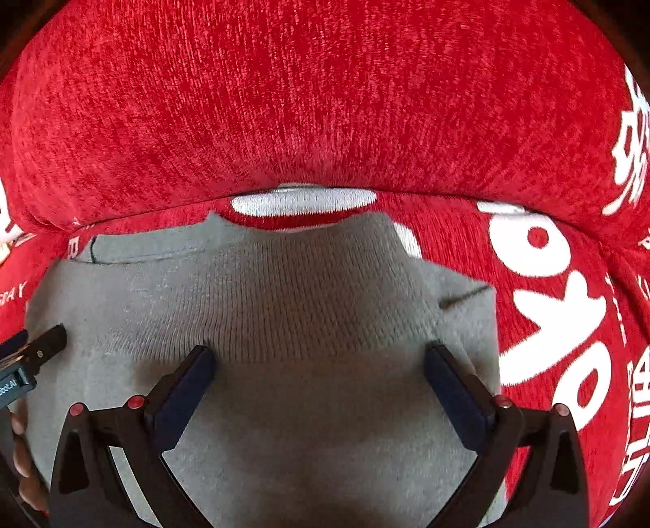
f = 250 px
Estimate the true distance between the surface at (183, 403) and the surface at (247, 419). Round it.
It's about 3 centimetres.
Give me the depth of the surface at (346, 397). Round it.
Maybe 10 centimetres.
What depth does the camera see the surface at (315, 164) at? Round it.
13 centimetres, roughly.
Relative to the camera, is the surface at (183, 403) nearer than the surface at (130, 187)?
Yes.
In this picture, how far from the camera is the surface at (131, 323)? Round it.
I'd say 12 centimetres.
